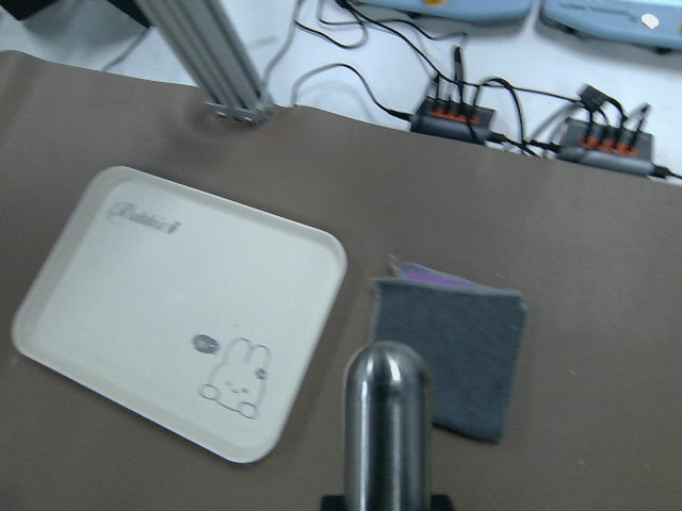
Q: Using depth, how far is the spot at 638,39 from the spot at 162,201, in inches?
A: About 24 in
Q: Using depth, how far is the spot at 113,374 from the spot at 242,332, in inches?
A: About 5 in
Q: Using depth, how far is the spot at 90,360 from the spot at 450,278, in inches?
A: About 15 in
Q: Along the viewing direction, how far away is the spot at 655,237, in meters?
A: About 0.44 m
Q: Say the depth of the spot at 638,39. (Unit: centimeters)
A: About 61 cm
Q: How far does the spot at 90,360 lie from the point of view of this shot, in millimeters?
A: About 502 mm
